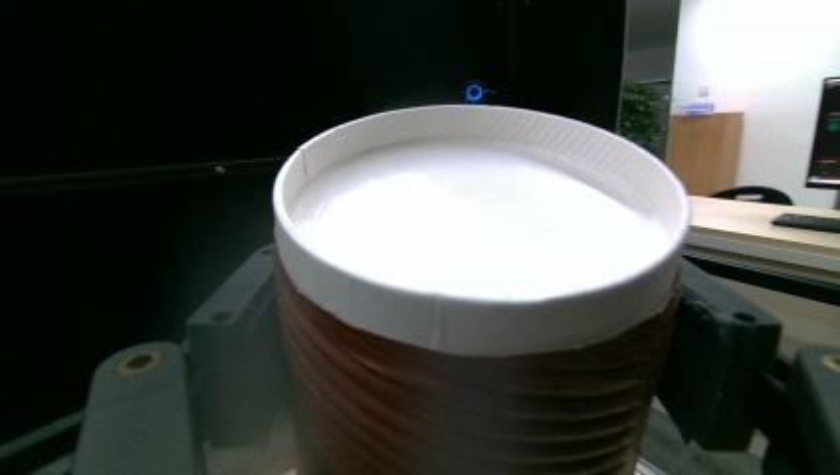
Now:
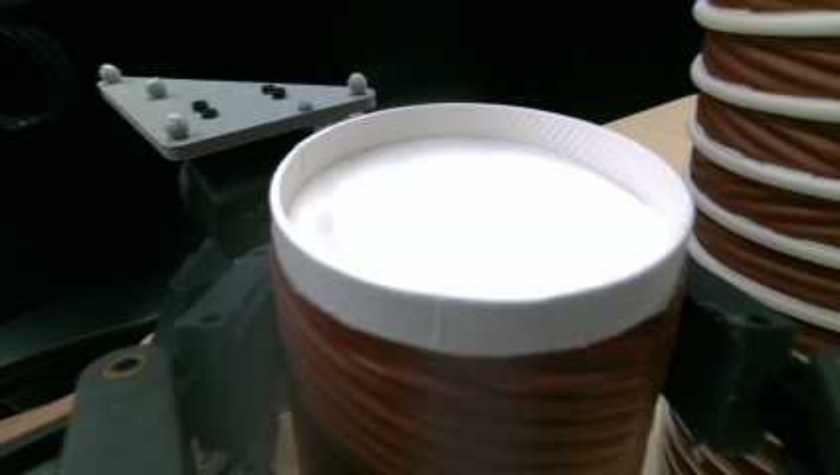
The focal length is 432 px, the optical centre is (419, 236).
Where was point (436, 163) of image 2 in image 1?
moved
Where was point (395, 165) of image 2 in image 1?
moved
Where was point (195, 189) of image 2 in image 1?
moved
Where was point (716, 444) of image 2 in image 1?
on the gripper
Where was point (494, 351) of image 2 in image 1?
moved
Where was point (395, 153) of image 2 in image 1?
moved
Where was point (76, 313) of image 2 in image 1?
out of view
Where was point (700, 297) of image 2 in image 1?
on the gripper
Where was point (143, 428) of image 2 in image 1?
on the gripper
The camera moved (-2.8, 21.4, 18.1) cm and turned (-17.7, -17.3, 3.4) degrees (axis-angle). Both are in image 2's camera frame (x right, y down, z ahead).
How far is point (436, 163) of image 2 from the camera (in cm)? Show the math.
Same point in image 1: it moved, so can't triangulate
Depth by eye ~ 9.0 cm
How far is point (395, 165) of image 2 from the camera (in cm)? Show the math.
Same point in image 1: it moved, so can't triangulate
Depth by eye ~ 8.9 cm
